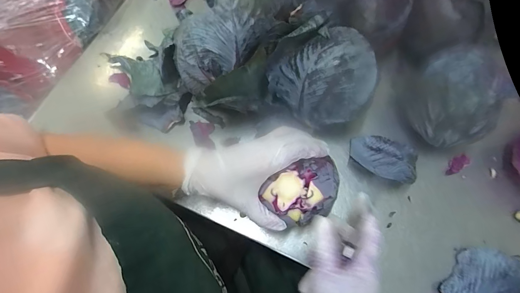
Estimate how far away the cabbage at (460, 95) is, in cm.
40.6
